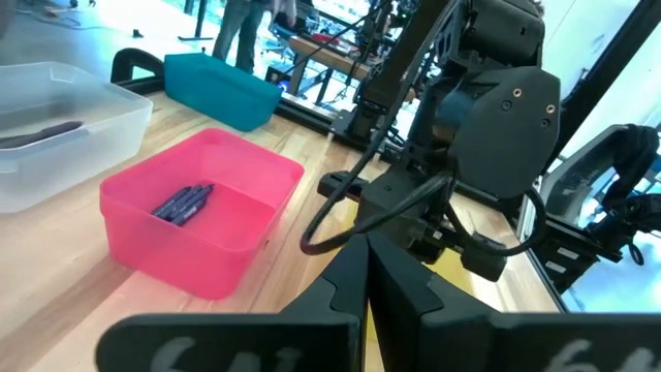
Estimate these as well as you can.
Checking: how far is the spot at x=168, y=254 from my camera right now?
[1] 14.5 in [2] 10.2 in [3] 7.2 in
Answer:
2
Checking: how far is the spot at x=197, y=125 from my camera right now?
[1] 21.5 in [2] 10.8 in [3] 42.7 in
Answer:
1
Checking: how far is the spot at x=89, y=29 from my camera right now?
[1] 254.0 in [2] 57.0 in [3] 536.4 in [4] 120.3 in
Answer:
4
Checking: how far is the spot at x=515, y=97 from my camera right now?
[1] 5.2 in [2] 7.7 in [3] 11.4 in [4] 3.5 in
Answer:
2
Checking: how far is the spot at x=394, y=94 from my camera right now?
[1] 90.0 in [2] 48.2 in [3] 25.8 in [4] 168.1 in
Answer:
3
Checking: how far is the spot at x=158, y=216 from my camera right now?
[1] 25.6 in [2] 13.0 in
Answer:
2
